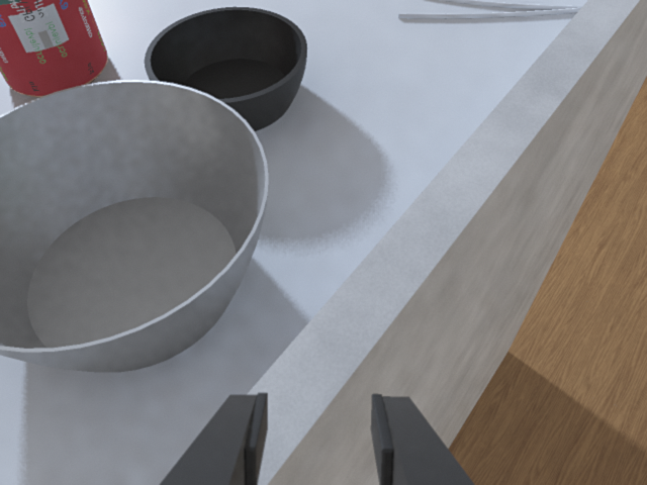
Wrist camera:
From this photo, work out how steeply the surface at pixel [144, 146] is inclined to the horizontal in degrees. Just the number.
70
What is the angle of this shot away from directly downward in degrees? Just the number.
37
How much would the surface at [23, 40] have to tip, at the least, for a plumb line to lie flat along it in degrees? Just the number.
0
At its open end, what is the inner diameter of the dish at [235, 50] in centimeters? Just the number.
9.8
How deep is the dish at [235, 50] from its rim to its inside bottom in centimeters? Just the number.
3.3
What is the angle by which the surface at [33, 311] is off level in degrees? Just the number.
1
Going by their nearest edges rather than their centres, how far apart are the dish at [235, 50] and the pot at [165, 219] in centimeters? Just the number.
3.1
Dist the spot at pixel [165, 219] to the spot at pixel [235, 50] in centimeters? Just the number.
15.8
